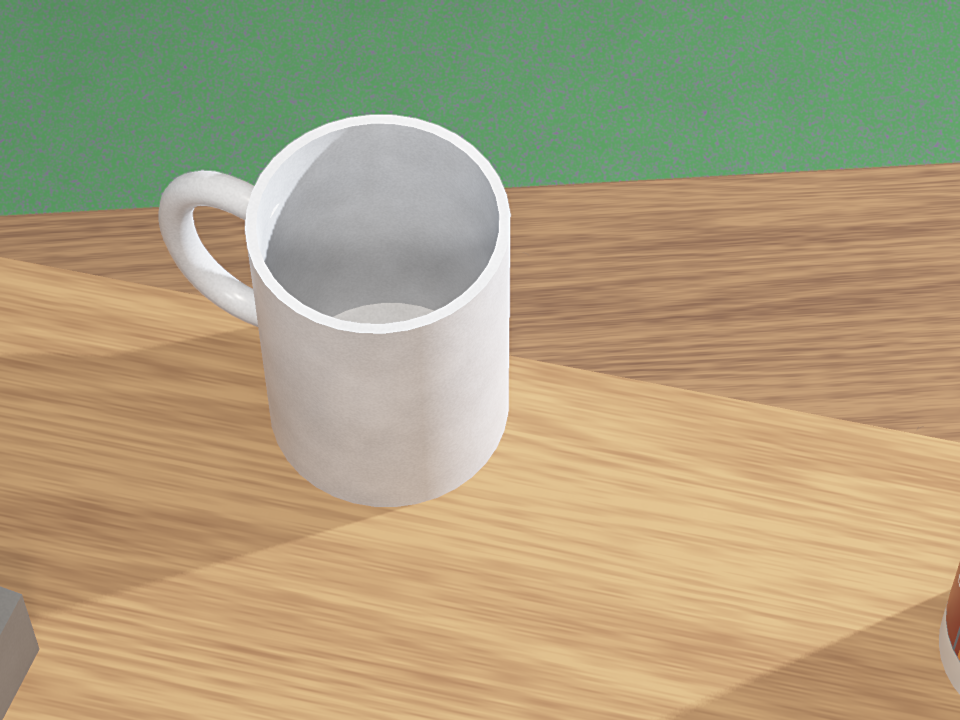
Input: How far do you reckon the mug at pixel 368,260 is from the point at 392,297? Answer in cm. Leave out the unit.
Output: 2.2
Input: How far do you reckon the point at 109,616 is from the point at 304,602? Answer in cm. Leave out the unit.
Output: 5.6
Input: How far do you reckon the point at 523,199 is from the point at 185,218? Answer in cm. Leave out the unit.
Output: 12.7
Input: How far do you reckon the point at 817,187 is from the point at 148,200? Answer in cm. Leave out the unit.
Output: 99.8
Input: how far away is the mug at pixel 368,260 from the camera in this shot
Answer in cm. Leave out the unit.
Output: 82.4
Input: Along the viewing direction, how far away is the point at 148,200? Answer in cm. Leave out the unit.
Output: 181.5
